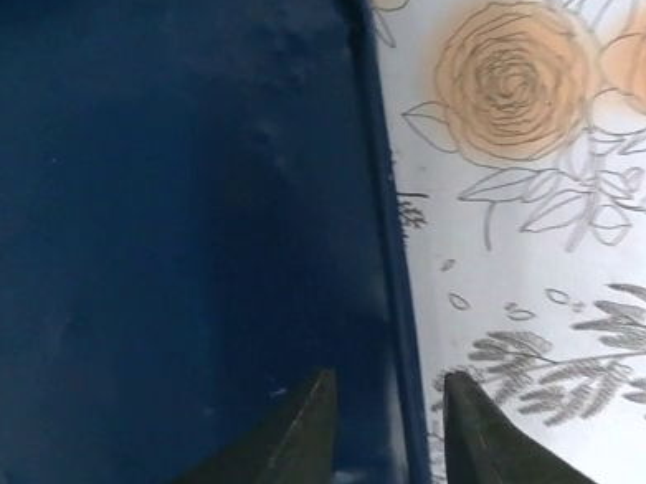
please estimate depth for the blue lid at <27, 220>
Answer in cm. Roughly is fine. Digits only.
20
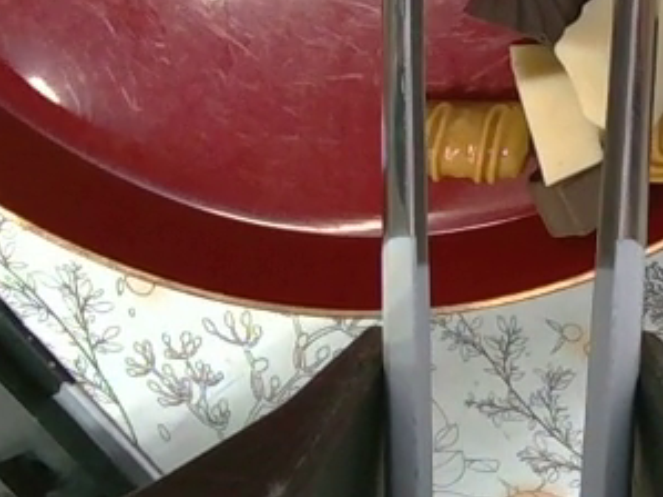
please estimate depth for the surface at <100, 140>
Answer in cm. Roughly is fine. Digits only.
28
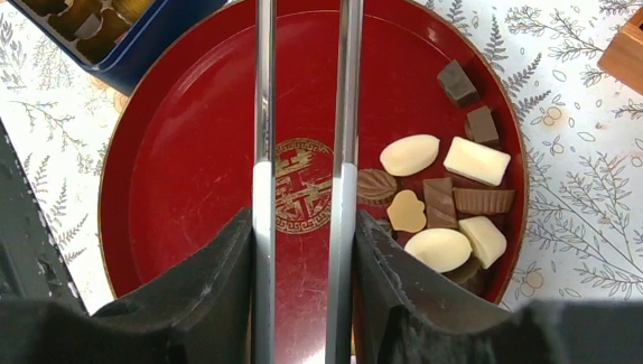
please estimate depth for the chocolate at <444, 194>
Answer in cm. Roughly is fine. Digits only.
31
